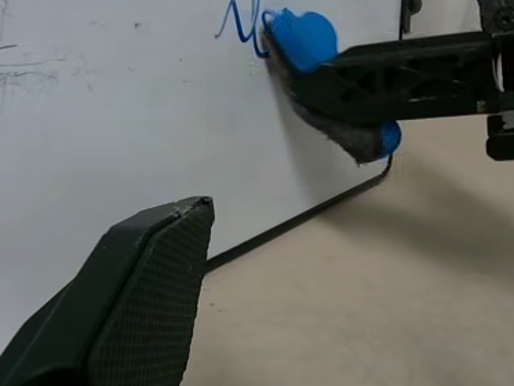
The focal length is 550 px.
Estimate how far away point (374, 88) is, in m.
0.198
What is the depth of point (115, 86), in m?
0.150
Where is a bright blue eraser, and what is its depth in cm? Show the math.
Position in the image: (305, 39)
Endpoints: (286, 10), (324, 62)
Size in the image = √((324 - 286)² + (62 - 10)²) = 64 px
True size ≈ 2.4 cm
Depth = focal length · true size / size in the image = 550 · 2.4 / 64 = 20.6 cm
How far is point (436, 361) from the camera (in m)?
0.186
